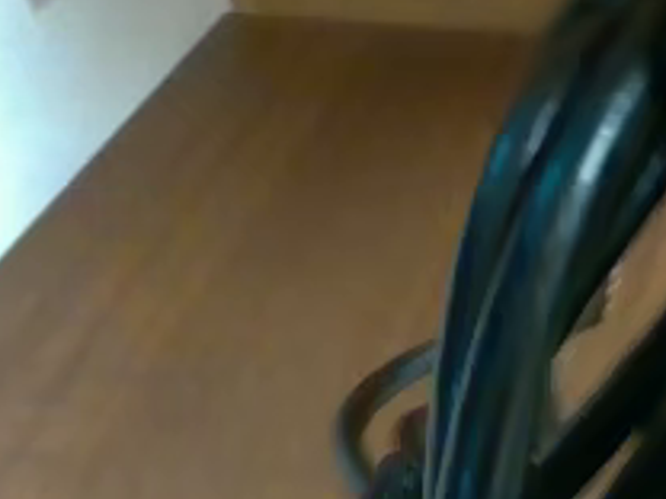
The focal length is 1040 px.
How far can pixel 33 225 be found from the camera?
0.751 metres

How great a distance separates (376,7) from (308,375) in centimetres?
42.0

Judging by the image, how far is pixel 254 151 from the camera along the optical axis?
0.781 m

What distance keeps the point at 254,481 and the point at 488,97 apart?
0.366 m

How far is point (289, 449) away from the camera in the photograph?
56.4 cm

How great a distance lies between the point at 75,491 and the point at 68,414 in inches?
2.16

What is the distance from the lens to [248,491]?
0.550m

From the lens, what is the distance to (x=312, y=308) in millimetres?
644

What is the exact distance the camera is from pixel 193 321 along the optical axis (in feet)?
2.139

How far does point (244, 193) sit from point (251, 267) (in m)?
0.080

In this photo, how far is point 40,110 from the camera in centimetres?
74.1

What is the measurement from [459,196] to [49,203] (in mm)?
289

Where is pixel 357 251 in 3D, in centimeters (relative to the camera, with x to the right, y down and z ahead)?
(1.7, 0.0, 67.6)

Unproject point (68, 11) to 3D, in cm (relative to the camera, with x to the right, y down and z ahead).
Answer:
(-18.4, -17.0, 75.3)

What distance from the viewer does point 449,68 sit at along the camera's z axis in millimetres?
829

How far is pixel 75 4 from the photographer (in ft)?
2.478

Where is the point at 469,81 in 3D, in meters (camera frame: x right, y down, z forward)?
(0.109, -0.133, 0.812)
